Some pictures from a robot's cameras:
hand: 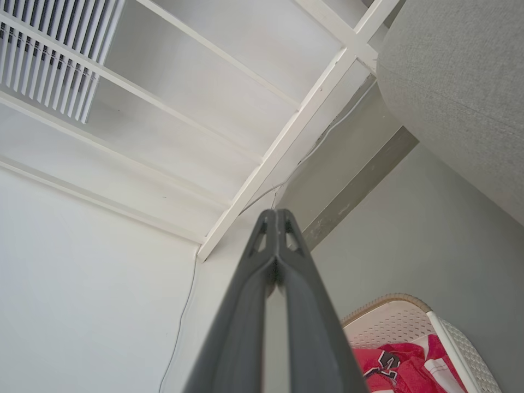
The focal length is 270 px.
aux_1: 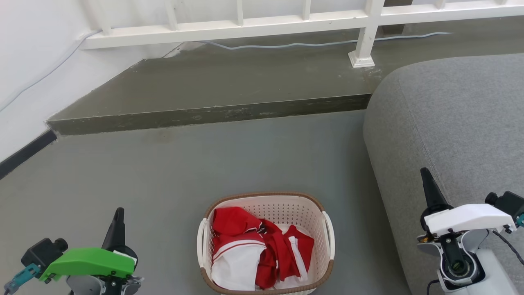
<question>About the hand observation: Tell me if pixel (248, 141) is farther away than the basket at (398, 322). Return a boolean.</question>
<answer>True</answer>
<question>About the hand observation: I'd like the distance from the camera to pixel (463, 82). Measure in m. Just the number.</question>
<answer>0.219</answer>
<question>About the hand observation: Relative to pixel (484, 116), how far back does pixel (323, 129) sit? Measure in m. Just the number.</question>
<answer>0.765</answer>
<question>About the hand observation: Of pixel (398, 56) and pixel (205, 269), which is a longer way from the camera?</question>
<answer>pixel (205, 269)</answer>
